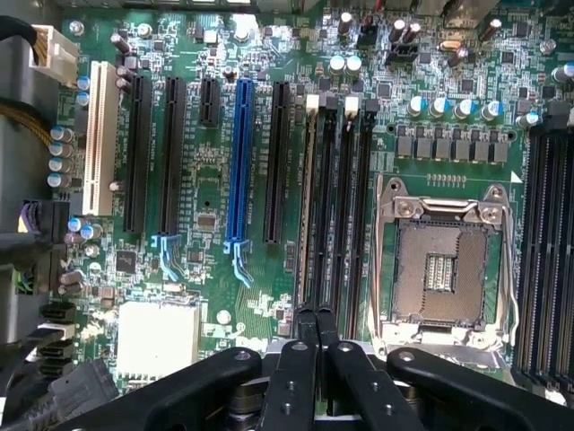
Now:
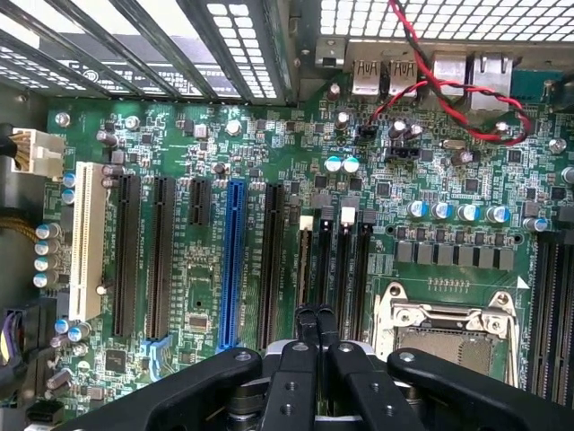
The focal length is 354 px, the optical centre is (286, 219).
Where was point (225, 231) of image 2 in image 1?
[234, 130]
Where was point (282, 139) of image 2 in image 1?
[288, 44]
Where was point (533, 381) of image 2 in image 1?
[526, 268]
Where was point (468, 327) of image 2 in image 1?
[465, 218]
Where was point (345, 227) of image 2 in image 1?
[349, 118]
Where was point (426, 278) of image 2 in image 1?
[425, 174]
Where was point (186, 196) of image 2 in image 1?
[196, 100]
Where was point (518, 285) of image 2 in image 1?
[512, 180]
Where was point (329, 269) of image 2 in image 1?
[333, 167]
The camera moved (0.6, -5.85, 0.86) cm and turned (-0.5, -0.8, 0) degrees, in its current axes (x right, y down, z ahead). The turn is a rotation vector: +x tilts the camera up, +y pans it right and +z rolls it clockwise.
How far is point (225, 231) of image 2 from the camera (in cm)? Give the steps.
In image 1: (234, 130)
Lens distortion: small
Without the rotation = (234, 130) rotated by (0.5, 0.8, 0) degrees = (239, 127)
Parallax in y = 127 - 231 = -104 px
Pixels from centre = 127 - 219 = -92 px
Depth = (focal length * move down - pixels from centre * move ahead) / parallax = (354 * (-5.85) - (-92) * 0.86) / (-104) = (-2070.9 - (-79.12)) / (-104) = -1991.78 / (-104) = 19.2 cm
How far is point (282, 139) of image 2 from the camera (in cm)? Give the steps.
In image 1: (288, 44)
Lens distortion: small
Without the rotation = (288, 44) rotated by (0.5, 0.8, 0) degrees = (293, 40)
Parallax in y = 40 - 139 = -99 px
Pixels from centre = 40 - 219 = -179 px
Depth = (focal length * move down - pixels from centre * move ahead) / parallax = (354 * (-5.85) - (-179) * 0.86) / (-99) = (-2070.9 - (-153.94)) / (-99) = -1916.96 / (-99) = 19.4 cm
